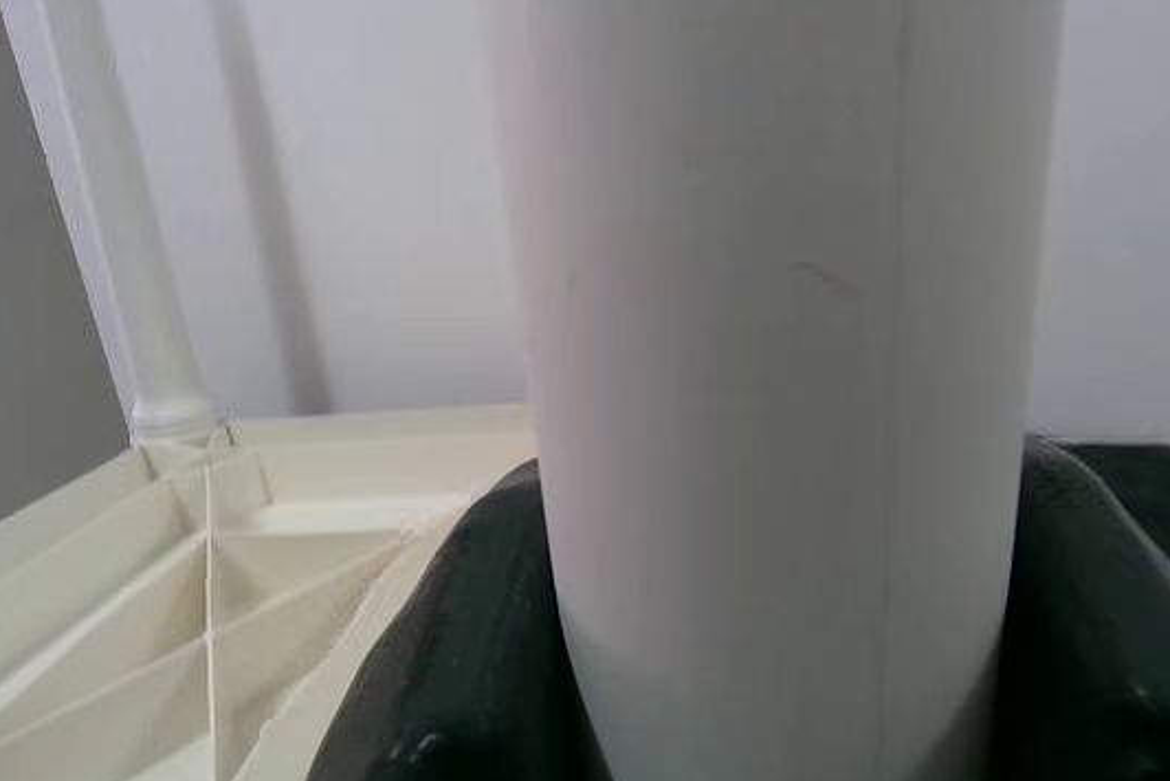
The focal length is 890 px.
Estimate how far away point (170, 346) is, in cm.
54.1
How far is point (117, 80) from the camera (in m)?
0.49
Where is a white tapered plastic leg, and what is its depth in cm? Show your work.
Location: (801, 507)
Opposite edges: (535, 402), (1021, 402)
Size in the image = 1021 - 535 = 486 px
Physical size ~ 3.3 cm
Depth = focal length * physical size / size in the image = 890 * 3.3 / 486 = 6.0 cm
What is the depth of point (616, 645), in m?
0.06
